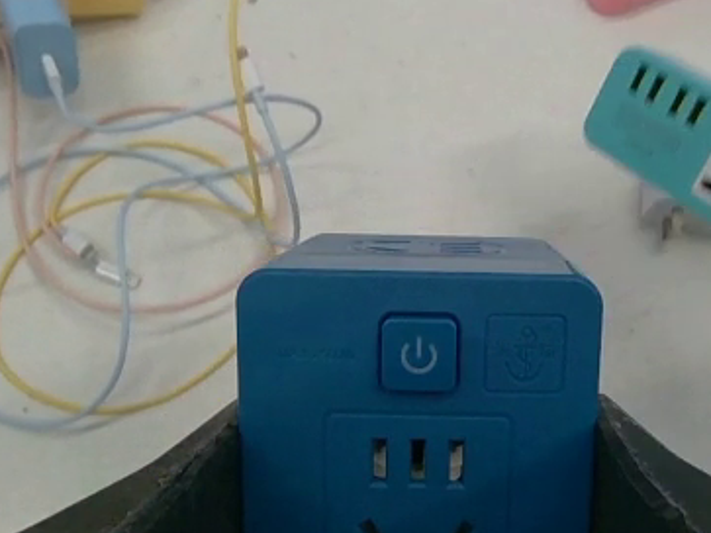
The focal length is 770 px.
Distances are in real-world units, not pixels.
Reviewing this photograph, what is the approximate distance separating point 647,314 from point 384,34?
23.7cm

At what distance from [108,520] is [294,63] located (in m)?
0.408

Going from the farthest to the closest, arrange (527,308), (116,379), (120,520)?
(116,379) → (527,308) → (120,520)

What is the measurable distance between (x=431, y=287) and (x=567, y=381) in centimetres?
2.7

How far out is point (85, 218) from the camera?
424mm

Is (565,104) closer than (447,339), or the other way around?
(447,339)

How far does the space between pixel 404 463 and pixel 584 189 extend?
0.362 metres

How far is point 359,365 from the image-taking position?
0.402 feet

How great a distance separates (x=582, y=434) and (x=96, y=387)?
0.315 meters

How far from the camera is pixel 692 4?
517mm

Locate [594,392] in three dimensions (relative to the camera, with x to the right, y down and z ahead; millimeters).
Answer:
(39, 20, 119)

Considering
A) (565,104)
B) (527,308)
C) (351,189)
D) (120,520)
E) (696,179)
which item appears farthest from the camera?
(565,104)

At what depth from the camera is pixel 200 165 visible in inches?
17.34

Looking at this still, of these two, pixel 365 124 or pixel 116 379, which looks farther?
pixel 365 124

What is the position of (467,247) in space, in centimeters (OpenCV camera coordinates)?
(2.3, -0.4, 15.5)

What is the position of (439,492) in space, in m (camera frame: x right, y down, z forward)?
(0.014, 0.037, 0.123)

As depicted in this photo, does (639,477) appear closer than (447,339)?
Yes

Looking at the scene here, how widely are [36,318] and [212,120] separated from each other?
142 millimetres

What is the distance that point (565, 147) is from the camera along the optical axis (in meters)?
0.462

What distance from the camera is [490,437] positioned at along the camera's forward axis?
12.1cm

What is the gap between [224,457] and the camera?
0.399ft

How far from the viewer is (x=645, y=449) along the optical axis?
10.6cm

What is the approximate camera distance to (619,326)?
0.417 m
